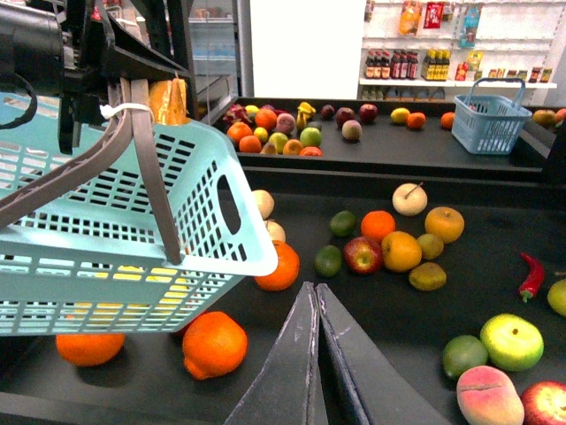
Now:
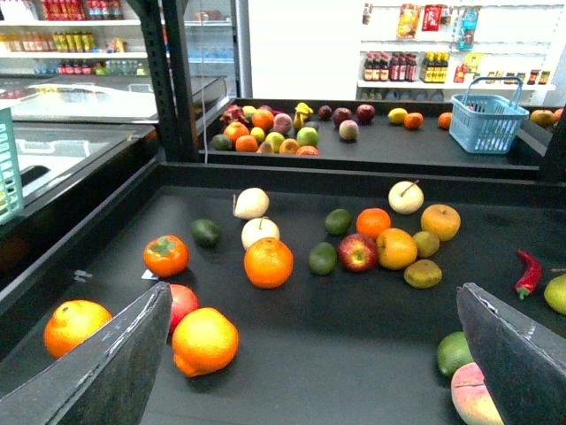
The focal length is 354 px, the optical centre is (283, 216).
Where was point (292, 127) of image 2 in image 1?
[295, 126]
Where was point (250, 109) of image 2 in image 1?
[253, 108]
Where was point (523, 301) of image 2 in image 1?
[527, 304]
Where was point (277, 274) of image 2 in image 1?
[283, 277]
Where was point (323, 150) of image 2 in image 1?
[326, 151]
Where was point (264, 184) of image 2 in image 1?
[269, 186]
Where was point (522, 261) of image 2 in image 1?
[525, 264]
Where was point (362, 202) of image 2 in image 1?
[365, 203]
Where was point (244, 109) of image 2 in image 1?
[247, 108]
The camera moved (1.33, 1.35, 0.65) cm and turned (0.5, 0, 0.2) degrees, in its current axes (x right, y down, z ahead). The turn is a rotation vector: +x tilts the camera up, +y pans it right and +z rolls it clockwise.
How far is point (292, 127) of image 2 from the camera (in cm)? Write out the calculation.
In image 1: (295, 126)
Lens distortion: small
With the camera's turn undone = (295, 126) rotated by (-0.5, 0, -0.2) degrees = (295, 129)
Disparity in x = 295 − 292 = 3 px, too small to triangulate
Depth by eye ≈ 170.3 cm
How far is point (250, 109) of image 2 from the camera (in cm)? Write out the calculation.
In image 1: (253, 108)
Lens distortion: small
With the camera's turn undone = (253, 108) rotated by (-0.5, 0, -0.2) degrees = (253, 111)
Disparity in x = 253 − 250 = 3 px, too small to triangulate
Depth by eye ≈ 186.6 cm
